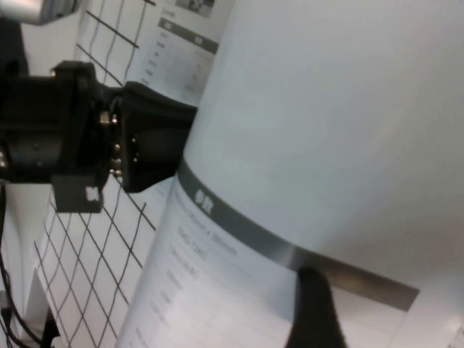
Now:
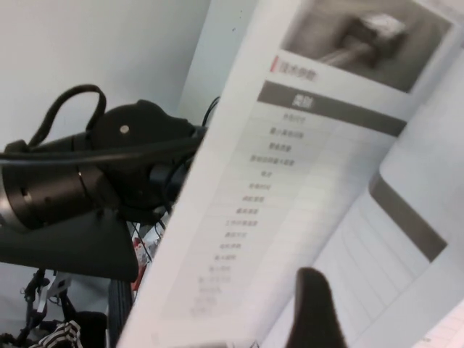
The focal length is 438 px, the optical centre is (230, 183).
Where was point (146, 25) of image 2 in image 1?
out of view
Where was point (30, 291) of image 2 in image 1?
out of view
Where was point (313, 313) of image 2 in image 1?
on the gripper
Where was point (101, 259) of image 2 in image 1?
out of view
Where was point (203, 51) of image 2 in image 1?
out of view
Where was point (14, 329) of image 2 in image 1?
out of view
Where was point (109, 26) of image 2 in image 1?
out of view
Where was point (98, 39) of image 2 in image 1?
out of view
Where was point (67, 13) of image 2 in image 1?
out of view
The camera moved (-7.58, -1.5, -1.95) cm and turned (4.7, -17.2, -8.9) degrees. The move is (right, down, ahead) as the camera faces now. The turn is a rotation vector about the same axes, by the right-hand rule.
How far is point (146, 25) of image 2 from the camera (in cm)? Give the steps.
In image 1: out of view, so can't triangulate
Depth by eye ≈ 114.1 cm
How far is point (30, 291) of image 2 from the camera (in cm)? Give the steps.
In image 1: out of view, so can't triangulate
Depth by eye ≈ 275.5 cm
